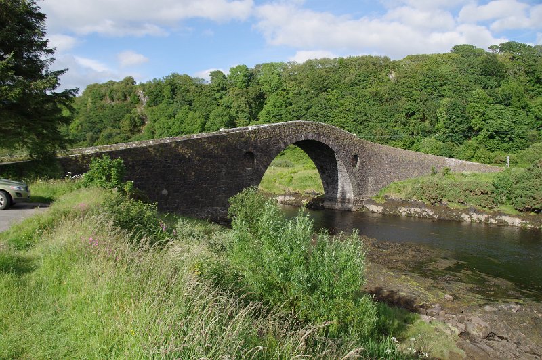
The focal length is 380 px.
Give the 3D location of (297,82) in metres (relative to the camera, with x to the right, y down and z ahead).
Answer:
(4.03, -15.12, 58.53)

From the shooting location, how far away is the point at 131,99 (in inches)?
2576

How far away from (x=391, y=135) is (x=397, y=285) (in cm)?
3822

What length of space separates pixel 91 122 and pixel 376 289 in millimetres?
61365

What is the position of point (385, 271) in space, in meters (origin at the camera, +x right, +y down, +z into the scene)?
(4.62, 3.70, 15.26)

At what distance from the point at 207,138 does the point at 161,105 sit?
44.6 meters

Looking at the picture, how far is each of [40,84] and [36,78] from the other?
1340mm

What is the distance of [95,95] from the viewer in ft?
220

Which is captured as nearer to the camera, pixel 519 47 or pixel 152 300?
pixel 152 300

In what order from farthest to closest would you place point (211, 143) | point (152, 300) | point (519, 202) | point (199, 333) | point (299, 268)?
1. point (519, 202)
2. point (211, 143)
3. point (299, 268)
4. point (152, 300)
5. point (199, 333)

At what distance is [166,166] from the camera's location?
58.9 ft

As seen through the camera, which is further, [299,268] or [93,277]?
[299,268]

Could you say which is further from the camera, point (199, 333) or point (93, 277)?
point (93, 277)

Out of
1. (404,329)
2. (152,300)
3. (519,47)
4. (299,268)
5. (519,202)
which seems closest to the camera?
(152,300)

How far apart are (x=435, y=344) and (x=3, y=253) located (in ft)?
30.8

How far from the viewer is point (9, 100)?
40.8 ft

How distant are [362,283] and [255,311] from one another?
2289mm

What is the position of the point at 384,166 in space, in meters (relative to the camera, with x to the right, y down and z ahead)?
(10.51, -1.29, 35.09)

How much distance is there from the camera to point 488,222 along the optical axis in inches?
1061

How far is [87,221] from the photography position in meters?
7.82

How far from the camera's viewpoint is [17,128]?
42.7 ft

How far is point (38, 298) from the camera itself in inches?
205

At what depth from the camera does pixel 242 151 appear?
21953mm
